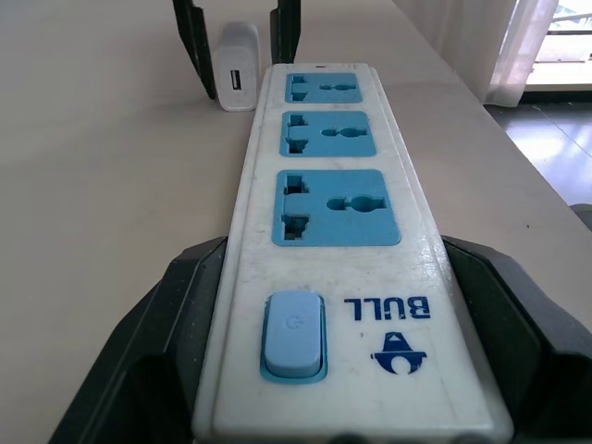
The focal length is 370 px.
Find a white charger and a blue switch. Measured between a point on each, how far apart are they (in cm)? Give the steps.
White charger: at (237, 60), depth ~ 18.0 cm
Blue switch: at (292, 356), depth ~ 6.5 cm
Gap in the image plane ~ 10.8 cm
Depth gap = 18.0 - 6.5 = 11.5 cm
Distance = sqrt(gap in the image plane**2 + depth gap**2) = sqrt(10.8**2 + 11.5**2) = 15.8 cm
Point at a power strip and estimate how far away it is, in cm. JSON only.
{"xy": [344, 337], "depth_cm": 7.0}
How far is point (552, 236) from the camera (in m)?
0.132
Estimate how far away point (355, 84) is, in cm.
16.3
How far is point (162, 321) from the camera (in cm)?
6.1
